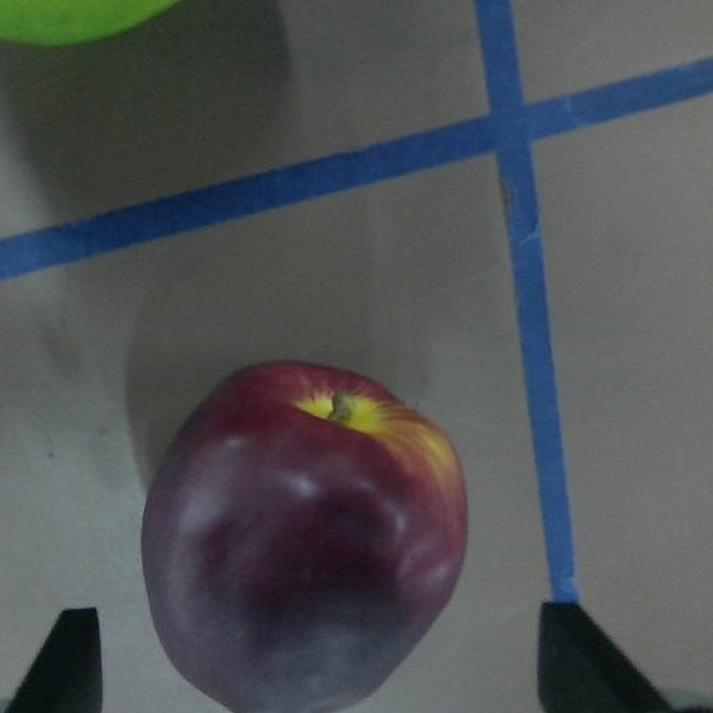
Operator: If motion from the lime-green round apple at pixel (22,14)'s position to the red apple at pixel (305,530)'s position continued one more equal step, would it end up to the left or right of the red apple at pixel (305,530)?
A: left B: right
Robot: B: right
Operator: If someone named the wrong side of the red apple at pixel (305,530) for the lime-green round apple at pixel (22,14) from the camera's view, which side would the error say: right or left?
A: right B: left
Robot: A: right
